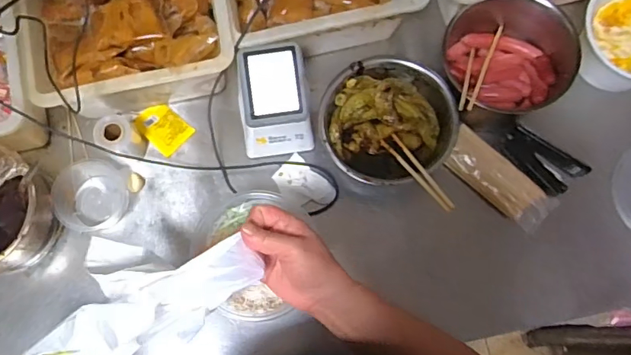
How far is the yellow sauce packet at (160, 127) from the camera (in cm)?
70.8
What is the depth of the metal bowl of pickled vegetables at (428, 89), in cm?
65.3
